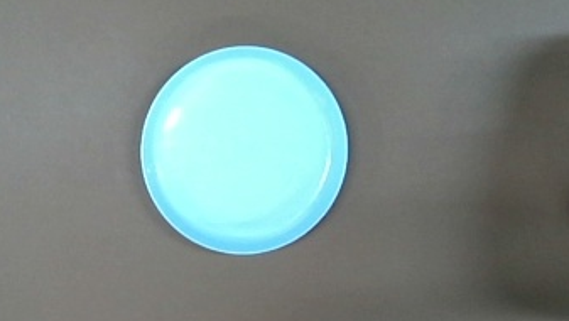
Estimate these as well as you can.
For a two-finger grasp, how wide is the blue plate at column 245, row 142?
For the blue plate at column 245, row 142, the width is 18.6 centimeters.
